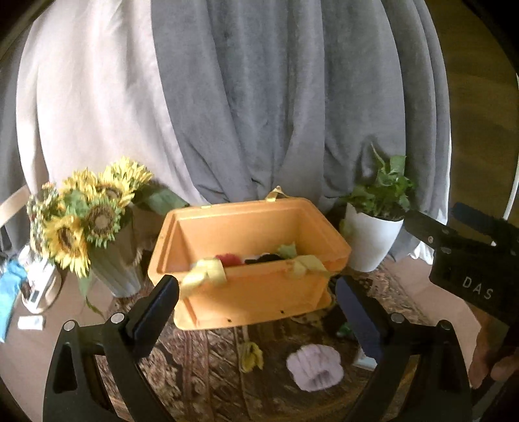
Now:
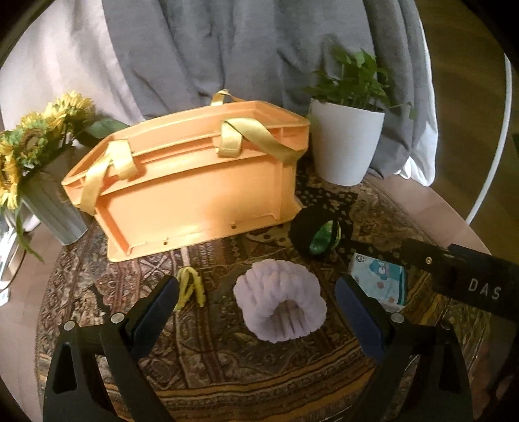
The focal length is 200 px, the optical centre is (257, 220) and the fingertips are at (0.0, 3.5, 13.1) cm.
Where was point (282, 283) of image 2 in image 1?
[322, 362]
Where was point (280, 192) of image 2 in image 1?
[319, 292]
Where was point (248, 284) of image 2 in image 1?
[299, 361]
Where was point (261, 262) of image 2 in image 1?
[308, 346]
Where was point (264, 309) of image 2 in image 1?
[310, 376]
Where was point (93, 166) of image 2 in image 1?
[189, 273]
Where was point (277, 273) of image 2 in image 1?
[319, 355]
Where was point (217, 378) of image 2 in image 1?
[271, 413]
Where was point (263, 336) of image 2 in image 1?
[304, 388]
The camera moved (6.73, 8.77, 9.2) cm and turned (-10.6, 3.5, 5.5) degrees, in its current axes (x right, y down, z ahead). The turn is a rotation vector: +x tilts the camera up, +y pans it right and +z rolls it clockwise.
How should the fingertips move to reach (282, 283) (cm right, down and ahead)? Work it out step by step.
Match in image 1: (322, 362)
Lens distortion: too large to triangulate
Estimated depth ≈ 14.0 cm
Right of the camera ≈ 1.8 cm
Down from the camera ≈ 4.6 cm
Offset = (right, down, depth) - fingertips = (1.8, 4.6, 14.0) - (0.0, 3.5, 13.1) = (1.8, 1.1, 0.9) cm
Is that point where the fingertips would close? maybe
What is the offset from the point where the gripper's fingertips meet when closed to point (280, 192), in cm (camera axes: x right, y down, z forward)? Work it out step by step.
Match in image 1: (319, 292)
Lens distortion: too large to triangulate
Estimated depth ≈ 24.4 cm
Right of the camera = (x - centre x) · depth / focal length = (280 - 257) · 24.4 / 200 = 2.8 cm
Down from the camera = (y - centre y) · depth / focal length = (192 - 220) · 24.4 / 200 = -3.4 cm
Offset = (right, down, depth) - fingertips = (2.8, -3.4, 24.4) - (0.0, 3.5, 13.1) = (2.8, -6.9, 11.3) cm
Is that point where the fingertips would close? no
